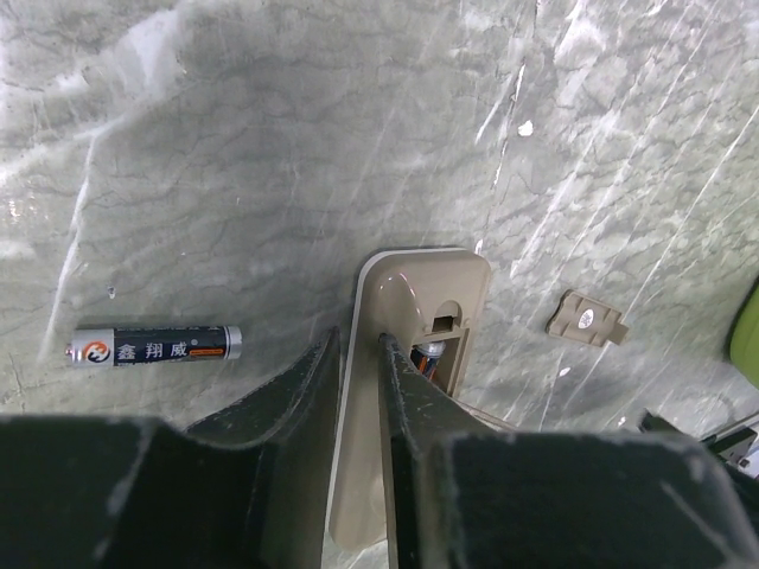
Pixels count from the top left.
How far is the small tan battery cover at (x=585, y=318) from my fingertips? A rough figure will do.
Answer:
14 cm
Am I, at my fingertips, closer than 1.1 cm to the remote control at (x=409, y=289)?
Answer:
nope
